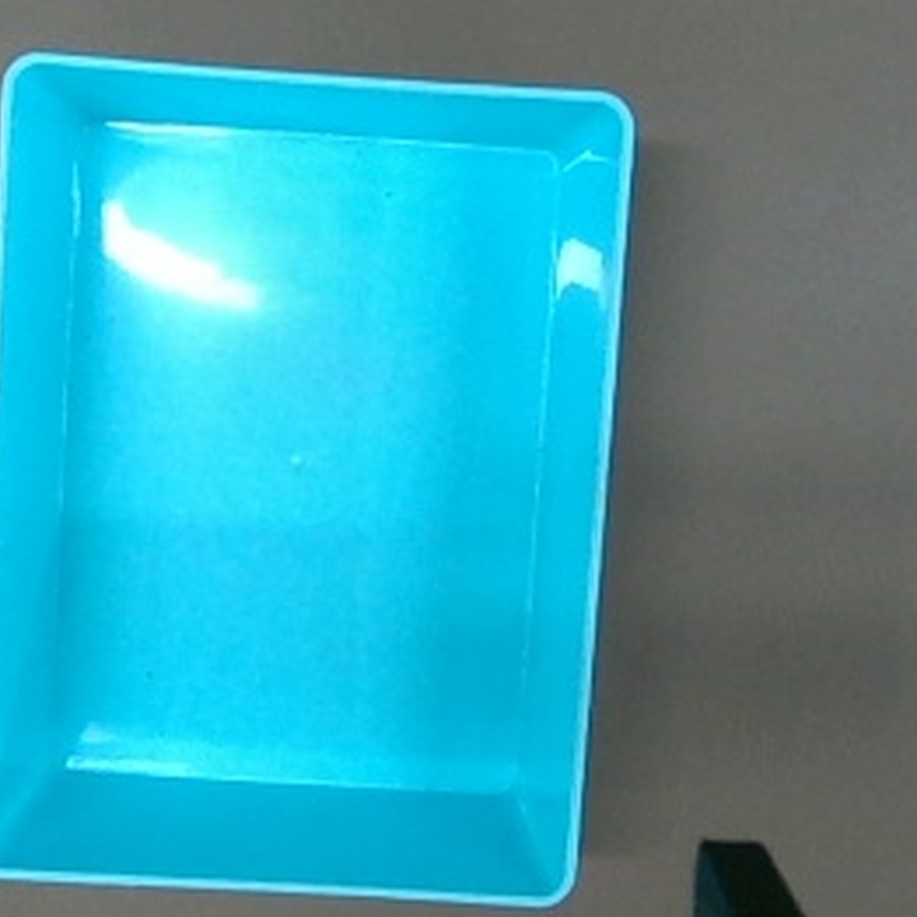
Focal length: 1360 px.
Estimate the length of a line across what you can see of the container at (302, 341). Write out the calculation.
Physical size ≈ 32.6 cm
Opposite edges: (269, 886), (319, 79)
Size in pixels = √((319 - 269)² + (886 - 79)²) = 809 px
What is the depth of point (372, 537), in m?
0.627
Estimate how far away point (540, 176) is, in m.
0.620
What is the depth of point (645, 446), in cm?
62.9
